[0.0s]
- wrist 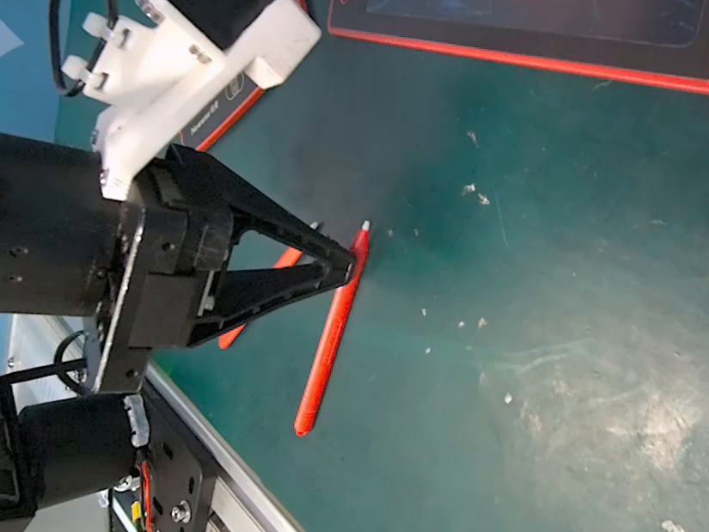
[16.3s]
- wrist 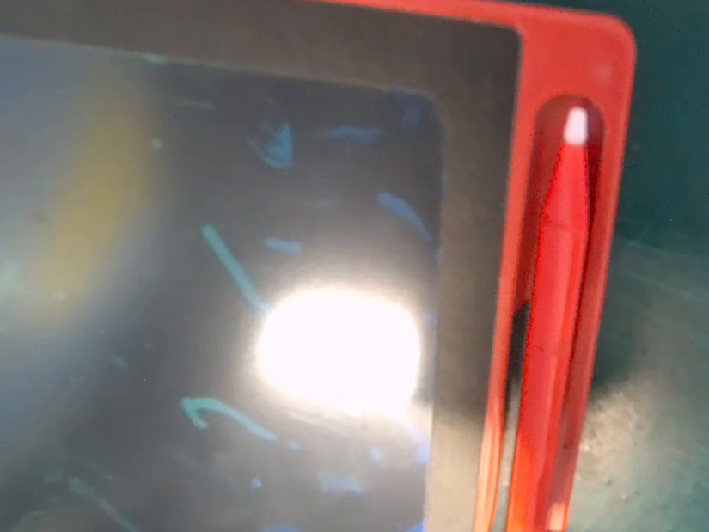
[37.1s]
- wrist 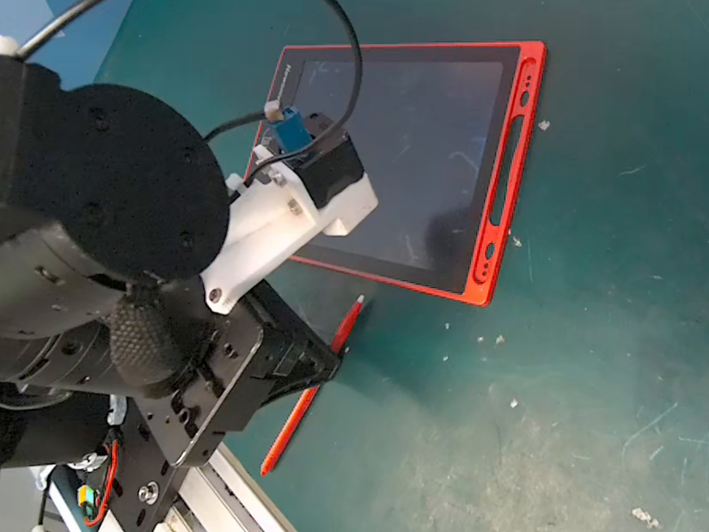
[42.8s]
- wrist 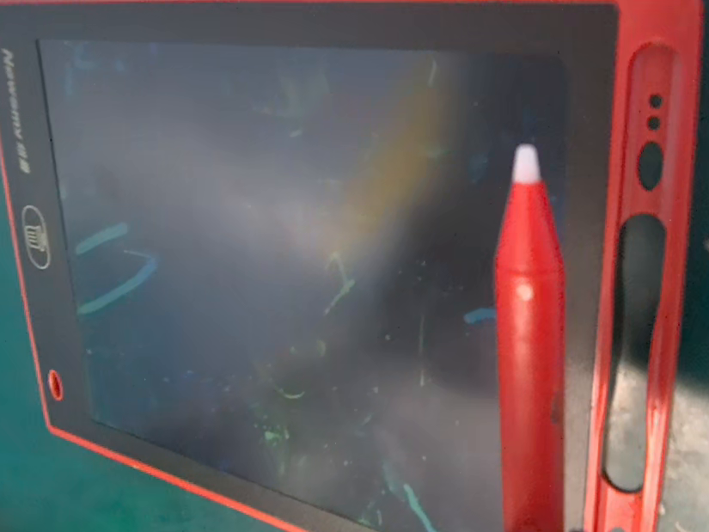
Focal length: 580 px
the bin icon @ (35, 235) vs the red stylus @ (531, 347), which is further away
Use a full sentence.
Comparing the red stylus @ (531, 347) and the bin icon @ (35, 235), the more distant object is the bin icon.

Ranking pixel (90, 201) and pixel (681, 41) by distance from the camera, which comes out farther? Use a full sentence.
When pixel (90, 201) and pixel (681, 41) are compared by camera distance, the farther is pixel (90, 201).

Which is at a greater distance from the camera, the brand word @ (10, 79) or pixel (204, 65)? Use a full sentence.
Of the two, the brand word @ (10, 79) and pixel (204, 65), the farther is the brand word @ (10, 79).

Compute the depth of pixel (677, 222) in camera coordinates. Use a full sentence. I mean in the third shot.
The depth of pixel (677, 222) is 24.4 cm.

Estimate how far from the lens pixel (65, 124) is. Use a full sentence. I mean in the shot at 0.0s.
Looking through the camera, pixel (65, 124) is about 62.7 cm away.

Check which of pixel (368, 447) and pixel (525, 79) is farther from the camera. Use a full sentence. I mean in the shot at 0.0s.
Of pixel (368, 447) and pixel (525, 79), the one with the larger depth is pixel (368, 447).

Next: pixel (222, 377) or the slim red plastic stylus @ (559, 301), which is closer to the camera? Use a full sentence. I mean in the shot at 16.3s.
Comparing pixel (222, 377) and the slim red plastic stylus @ (559, 301), the smaller distance from the camera belongs to the slim red plastic stylus @ (559, 301).

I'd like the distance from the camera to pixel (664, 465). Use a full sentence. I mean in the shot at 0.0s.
The range from the camera to pixel (664, 465) is 18.1 cm.

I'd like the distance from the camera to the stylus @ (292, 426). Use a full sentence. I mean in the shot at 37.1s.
From the lens, the stylus @ (292, 426) is about 38.1 cm away.

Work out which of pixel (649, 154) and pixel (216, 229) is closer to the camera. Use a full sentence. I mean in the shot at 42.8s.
Between pixel (649, 154) and pixel (216, 229), the one more in the foreground is pixel (649, 154).

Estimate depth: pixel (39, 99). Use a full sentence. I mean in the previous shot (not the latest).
Pixel (39, 99) has a depth from the camera of 18.7 cm.

